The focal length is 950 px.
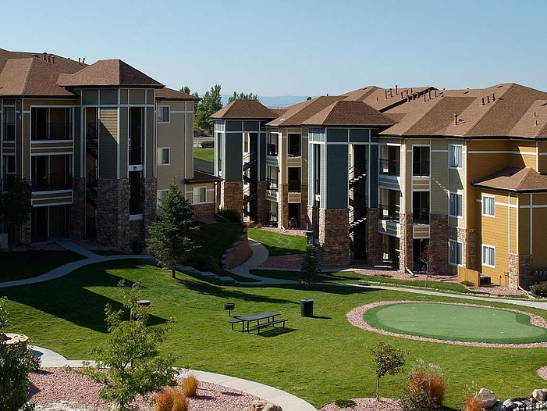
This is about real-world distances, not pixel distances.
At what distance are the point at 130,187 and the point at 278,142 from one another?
2199 cm

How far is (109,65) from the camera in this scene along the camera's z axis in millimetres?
50524

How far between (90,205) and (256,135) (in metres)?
24.4

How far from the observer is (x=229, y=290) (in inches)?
1664

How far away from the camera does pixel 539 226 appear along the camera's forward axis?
47.2m

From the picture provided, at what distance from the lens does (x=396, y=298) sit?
42235 mm

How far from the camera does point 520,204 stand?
46699 millimetres

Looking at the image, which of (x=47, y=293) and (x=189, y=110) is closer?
(x=47, y=293)

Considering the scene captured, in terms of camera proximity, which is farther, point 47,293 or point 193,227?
point 193,227

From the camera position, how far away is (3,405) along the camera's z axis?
18.0 m

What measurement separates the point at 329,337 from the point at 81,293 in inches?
414

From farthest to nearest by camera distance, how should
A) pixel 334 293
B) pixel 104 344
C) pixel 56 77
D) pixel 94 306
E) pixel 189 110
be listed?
pixel 189 110
pixel 56 77
pixel 334 293
pixel 94 306
pixel 104 344

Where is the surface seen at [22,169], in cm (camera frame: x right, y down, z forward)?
(-1309, -185, 4877)

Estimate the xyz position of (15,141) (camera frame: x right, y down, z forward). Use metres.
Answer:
(-13.60, -3.39, 49.25)

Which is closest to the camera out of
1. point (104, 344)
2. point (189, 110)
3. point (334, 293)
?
point (104, 344)

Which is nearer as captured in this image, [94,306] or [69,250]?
[94,306]

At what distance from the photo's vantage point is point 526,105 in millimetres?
54040

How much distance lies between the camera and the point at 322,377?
27.9 metres

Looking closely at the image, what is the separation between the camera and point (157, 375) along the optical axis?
2194 centimetres

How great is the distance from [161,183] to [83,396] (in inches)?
1346

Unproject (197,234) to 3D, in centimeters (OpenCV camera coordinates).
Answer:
(-436, 167, 5375)

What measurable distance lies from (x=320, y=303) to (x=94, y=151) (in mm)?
17407

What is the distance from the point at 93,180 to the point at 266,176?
79.9 feet
